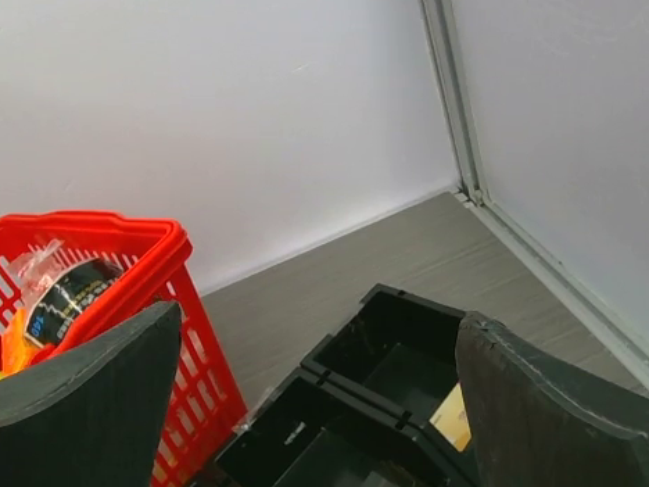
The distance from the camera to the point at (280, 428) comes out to 474 mm.
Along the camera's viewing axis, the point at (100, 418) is 98 mm out.
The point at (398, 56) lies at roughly 715 mm from the camera.
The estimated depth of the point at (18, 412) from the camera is 74 mm.
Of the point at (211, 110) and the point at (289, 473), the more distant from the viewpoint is the point at (211, 110).
